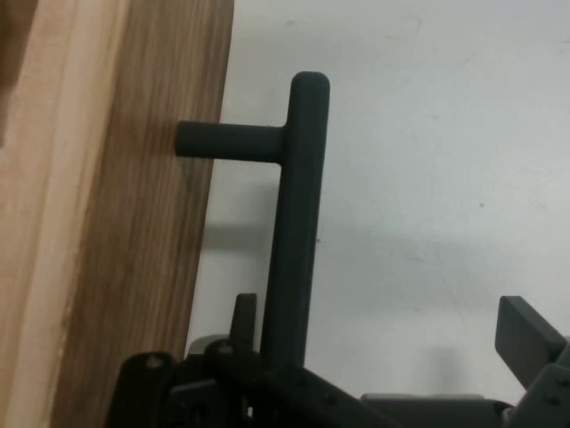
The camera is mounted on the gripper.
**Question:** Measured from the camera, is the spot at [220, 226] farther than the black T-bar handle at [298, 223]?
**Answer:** yes

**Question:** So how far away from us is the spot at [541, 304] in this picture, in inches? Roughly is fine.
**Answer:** roughly 9 in

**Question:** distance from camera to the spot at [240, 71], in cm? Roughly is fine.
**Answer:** roughly 29 cm

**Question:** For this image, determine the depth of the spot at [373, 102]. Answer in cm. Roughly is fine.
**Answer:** roughly 28 cm

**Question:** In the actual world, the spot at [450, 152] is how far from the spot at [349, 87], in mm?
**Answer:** roughly 62 mm

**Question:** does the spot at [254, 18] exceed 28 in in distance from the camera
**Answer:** no

